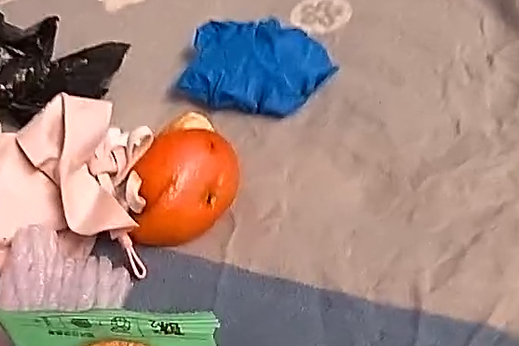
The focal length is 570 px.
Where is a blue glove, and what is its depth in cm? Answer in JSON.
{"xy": [266, 65], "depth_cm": 29.6}
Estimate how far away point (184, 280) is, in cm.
23.5
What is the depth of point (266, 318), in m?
0.216
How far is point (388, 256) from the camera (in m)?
0.228
